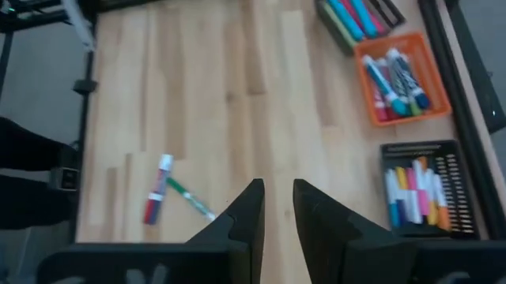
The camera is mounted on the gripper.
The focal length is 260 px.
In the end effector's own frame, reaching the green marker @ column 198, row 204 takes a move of 114 mm to the left, 217 mm down and 308 mm forward.
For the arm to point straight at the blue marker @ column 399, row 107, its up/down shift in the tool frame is 39 mm down.
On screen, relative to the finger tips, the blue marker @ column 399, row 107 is higher.
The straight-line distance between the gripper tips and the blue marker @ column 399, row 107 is 403 mm.
